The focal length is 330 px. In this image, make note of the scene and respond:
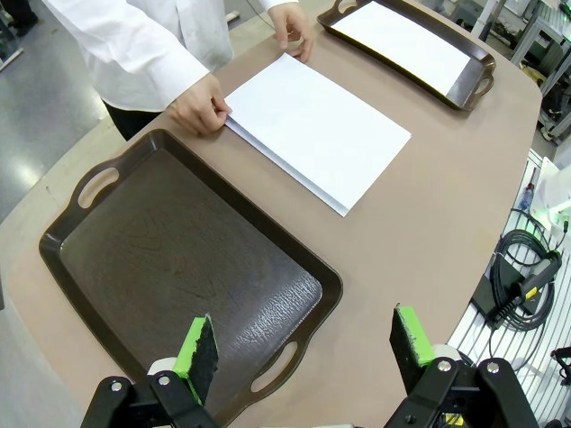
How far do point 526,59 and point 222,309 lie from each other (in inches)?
99.40

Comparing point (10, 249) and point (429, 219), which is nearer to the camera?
point (429, 219)

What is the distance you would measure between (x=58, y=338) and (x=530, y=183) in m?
1.065

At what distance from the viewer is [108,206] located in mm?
461

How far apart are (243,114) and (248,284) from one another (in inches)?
11.36

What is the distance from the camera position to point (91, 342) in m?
0.384

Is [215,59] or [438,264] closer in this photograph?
[438,264]

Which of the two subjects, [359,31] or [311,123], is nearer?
[311,123]

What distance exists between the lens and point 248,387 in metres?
0.375

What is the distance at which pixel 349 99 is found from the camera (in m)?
0.570

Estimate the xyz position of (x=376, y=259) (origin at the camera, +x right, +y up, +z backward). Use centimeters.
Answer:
(13.1, -6.5, -45.6)

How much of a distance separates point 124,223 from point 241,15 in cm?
216.3

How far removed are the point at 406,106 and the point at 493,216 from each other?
262mm

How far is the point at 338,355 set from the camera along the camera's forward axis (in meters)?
0.402

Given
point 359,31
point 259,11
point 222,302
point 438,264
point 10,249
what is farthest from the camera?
point 259,11

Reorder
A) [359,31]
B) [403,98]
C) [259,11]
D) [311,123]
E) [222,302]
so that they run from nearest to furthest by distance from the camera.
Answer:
[222,302], [311,123], [403,98], [359,31], [259,11]

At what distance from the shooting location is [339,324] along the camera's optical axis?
41.8cm

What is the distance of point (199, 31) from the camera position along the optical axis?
1.947 ft

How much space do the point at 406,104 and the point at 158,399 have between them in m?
0.626

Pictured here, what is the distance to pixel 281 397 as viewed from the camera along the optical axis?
37.7 centimetres

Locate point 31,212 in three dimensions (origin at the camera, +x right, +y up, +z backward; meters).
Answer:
(-1.364, 0.012, -1.370)

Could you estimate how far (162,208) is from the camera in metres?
0.464

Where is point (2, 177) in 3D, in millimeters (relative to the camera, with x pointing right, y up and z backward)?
(-1726, 229, -1432)
